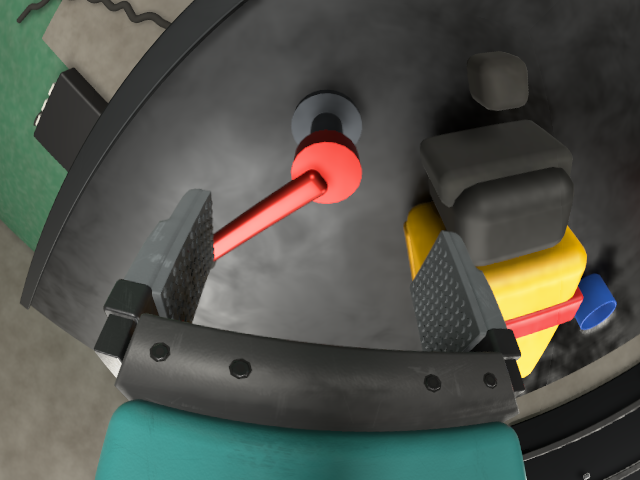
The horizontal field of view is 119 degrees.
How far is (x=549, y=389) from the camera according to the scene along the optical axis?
95.5cm

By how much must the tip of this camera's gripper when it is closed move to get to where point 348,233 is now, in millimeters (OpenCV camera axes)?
(25, -8, 156)

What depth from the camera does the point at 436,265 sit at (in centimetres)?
12.3

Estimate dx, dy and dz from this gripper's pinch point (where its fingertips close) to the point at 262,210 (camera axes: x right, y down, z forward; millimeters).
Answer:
(-32, -18, 32)

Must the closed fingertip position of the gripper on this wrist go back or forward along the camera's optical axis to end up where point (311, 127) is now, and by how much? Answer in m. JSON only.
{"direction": "forward", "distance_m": 0.064}

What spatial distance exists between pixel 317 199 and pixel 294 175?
0.062 ft

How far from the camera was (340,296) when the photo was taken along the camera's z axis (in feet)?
1.147

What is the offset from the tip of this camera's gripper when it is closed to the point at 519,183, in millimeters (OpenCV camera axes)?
(110, -33, 13)

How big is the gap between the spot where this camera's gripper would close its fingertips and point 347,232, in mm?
157

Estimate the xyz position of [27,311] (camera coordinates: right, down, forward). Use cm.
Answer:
(-182.4, 44.6, 127.1)

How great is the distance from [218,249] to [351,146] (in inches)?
3.94

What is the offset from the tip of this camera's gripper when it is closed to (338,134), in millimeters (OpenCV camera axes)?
(8, -57, 23)

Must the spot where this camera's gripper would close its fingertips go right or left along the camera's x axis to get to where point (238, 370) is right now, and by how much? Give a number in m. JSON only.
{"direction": "left", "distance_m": 0.018}

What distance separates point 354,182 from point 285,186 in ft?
0.118

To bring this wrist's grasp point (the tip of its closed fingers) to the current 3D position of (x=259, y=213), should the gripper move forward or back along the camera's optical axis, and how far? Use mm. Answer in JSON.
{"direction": "forward", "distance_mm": 34}

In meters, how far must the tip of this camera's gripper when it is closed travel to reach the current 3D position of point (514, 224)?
0.110

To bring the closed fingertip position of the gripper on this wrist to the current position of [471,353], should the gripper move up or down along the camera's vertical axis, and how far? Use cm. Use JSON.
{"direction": "down", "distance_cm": 2.8}

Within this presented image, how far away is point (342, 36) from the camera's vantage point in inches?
6.86

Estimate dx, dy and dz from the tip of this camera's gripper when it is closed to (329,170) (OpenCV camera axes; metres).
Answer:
(0.004, -0.037, 0.022)

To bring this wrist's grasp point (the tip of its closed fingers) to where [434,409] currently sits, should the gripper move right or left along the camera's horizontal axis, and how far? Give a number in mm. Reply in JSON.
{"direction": "right", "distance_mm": 24}
